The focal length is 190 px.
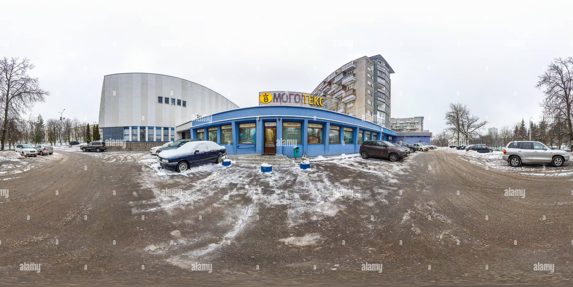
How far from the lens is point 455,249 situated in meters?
3.41

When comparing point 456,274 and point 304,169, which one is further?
point 304,169

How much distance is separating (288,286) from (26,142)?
56328 millimetres

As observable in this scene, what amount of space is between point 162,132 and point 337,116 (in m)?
32.8

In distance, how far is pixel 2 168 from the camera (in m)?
11.4

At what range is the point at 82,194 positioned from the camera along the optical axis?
6.61 meters

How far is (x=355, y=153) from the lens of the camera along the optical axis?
65.0 ft

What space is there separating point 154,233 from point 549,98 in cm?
3341

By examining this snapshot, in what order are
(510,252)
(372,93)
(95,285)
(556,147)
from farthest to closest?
(372,93)
(556,147)
(510,252)
(95,285)

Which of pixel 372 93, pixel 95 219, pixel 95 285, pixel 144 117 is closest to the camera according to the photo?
pixel 95 285

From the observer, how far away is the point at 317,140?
52.9ft

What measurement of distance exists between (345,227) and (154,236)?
4.13 meters

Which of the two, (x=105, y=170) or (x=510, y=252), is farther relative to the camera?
(x=105, y=170)

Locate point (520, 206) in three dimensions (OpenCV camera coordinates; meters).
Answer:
(6.64, 1.80, 5.39)

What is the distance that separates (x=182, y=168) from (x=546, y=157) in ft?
69.8

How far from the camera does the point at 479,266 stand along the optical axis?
3.03 m

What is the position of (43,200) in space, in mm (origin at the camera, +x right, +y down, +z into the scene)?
(-7606, 1789, 5934)

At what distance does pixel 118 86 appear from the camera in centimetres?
3416

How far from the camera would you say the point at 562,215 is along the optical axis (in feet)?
15.5

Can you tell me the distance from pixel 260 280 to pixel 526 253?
4515 mm

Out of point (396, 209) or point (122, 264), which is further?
point (396, 209)

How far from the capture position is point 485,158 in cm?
1720

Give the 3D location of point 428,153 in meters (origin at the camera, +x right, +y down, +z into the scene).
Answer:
(17.73, 1.30, 23.66)
